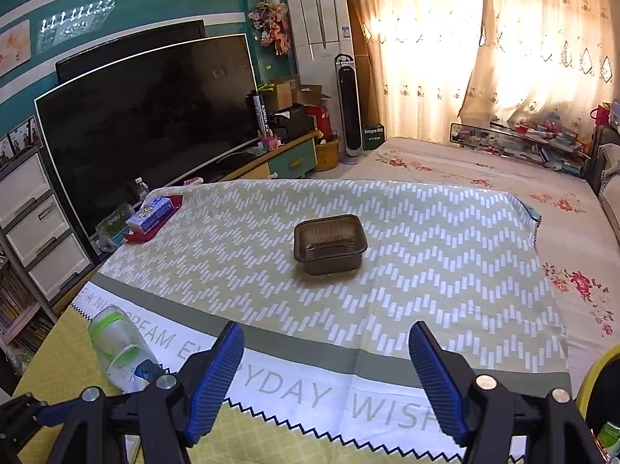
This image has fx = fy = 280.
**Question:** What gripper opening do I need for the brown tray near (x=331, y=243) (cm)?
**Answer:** 7.4 cm

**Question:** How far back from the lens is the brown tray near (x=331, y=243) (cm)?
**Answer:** 28.0 cm

